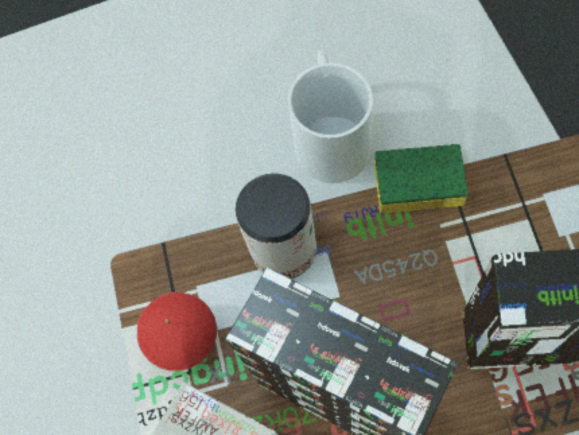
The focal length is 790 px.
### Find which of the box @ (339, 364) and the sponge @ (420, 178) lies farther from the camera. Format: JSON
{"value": "sponge"}

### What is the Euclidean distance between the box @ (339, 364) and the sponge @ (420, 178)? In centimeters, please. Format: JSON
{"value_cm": 30.0}

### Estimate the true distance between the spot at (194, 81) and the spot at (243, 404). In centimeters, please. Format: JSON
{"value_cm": 35.8}

